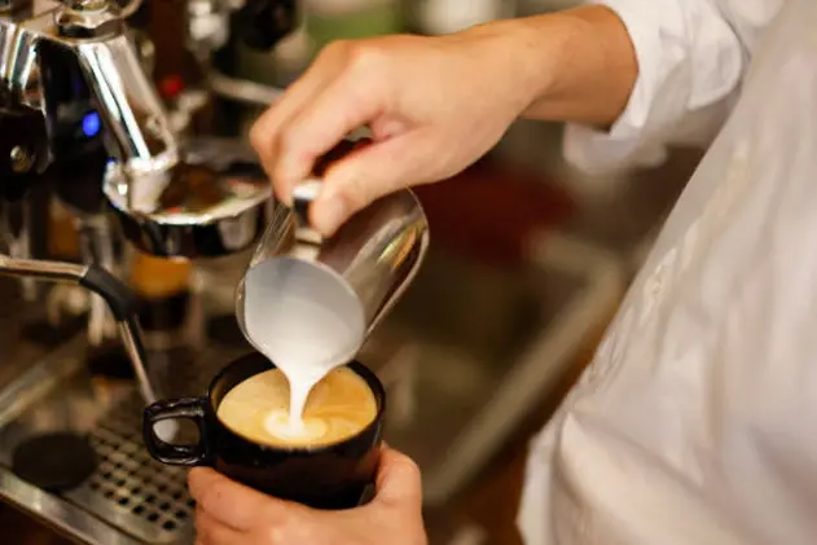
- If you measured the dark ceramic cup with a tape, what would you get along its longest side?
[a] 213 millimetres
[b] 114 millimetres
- b
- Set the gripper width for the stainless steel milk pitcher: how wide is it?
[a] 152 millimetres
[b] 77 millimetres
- b
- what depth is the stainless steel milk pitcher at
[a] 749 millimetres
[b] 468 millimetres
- a
